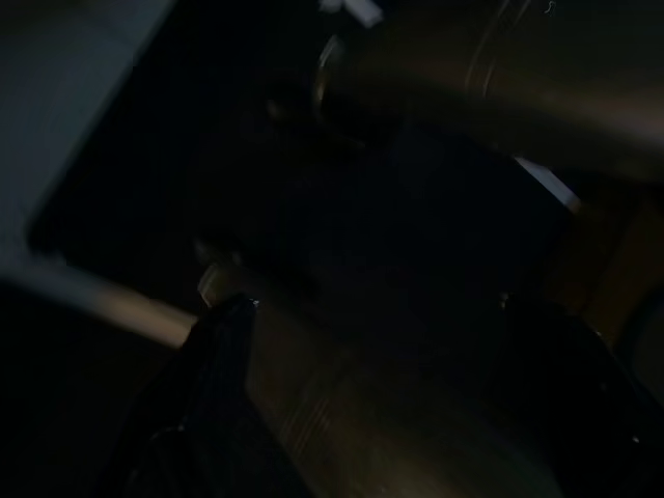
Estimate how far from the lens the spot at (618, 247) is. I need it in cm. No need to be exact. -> 85 centimeters
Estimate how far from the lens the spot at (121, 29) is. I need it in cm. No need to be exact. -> 63 centimeters
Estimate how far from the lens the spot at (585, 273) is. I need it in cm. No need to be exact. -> 87 centimeters
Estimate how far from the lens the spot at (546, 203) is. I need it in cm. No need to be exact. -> 97 centimeters
